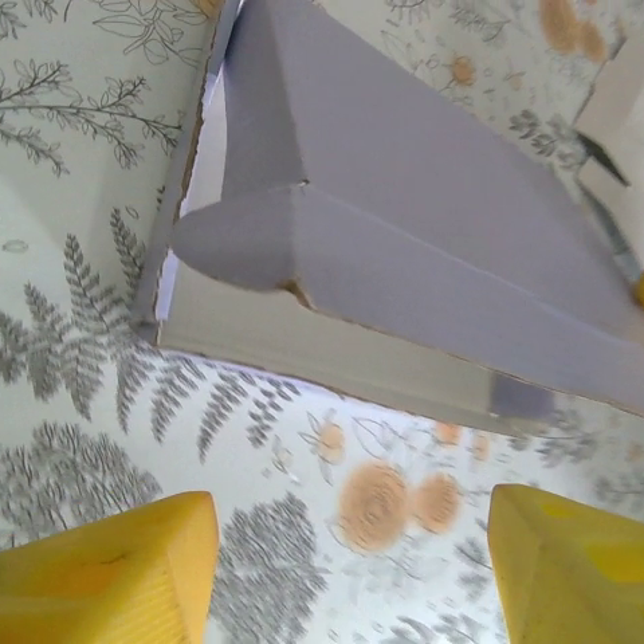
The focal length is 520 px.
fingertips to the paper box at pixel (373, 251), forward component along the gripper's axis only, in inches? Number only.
1.3
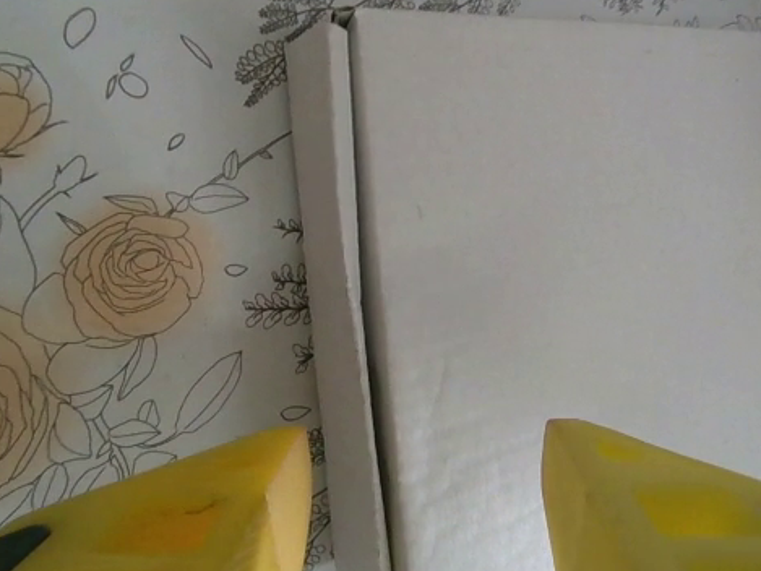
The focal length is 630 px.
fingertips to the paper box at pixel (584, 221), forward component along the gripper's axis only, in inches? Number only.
2.4
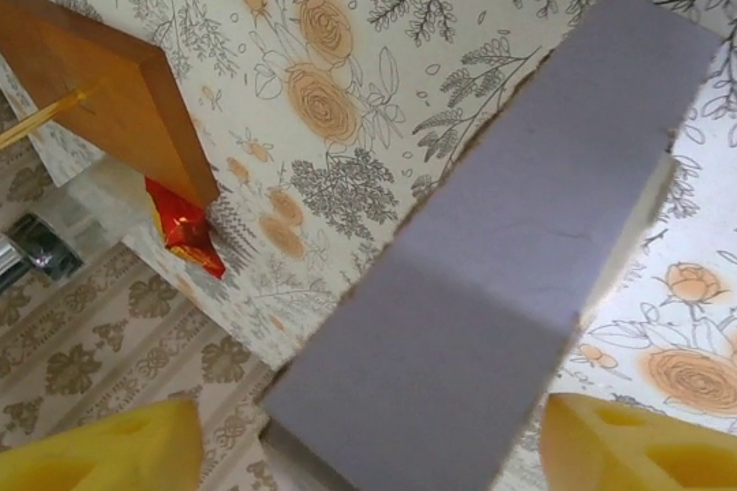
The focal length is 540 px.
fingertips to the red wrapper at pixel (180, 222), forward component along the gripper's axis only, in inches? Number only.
10.9
